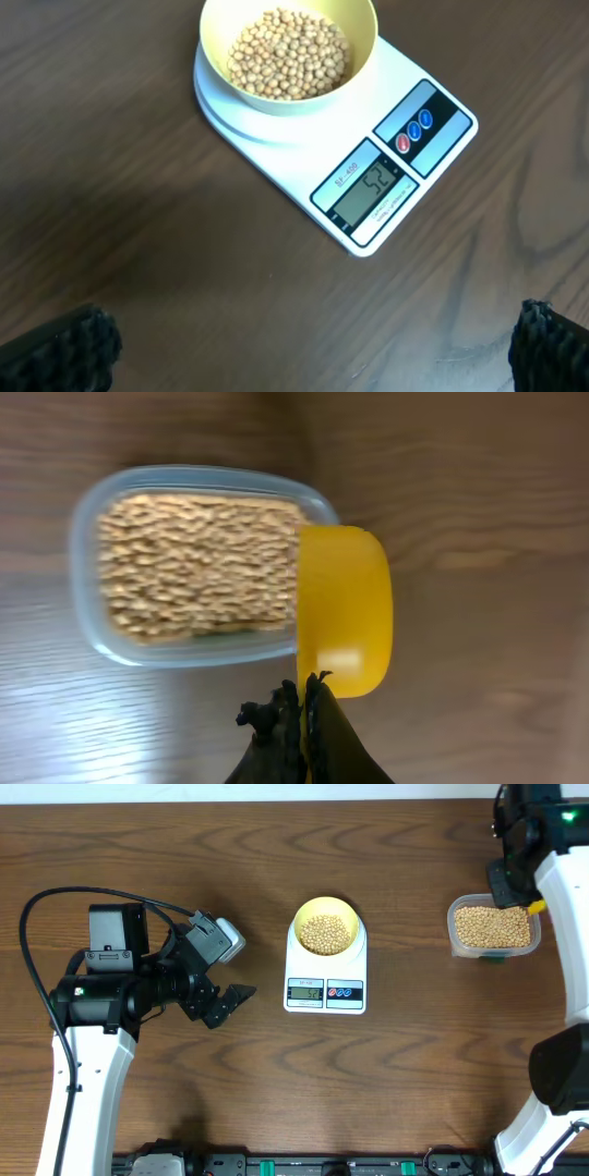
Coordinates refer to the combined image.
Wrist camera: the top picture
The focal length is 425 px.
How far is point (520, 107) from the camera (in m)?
0.36
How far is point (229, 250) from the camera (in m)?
0.31
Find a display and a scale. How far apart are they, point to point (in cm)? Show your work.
Display: at (367, 185), depth ≈ 31.6 cm
Scale: at (290, 163), depth ≈ 31.4 cm
Difference in the image plane ≈ 6.0 cm
Depth difference = 31.6 - 31.4 = 0.2 cm
Distance = √(difference in the image plane² + depth difference²) = √(6.0² + 0.2²) = 6.0 cm
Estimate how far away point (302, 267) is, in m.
0.31
